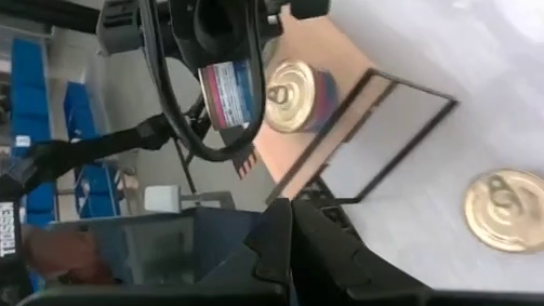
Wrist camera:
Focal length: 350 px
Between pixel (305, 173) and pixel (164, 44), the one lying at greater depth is pixel (305, 173).
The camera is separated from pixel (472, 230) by 38.4 centimetres.
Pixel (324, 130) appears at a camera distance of 36.4 centimetres.
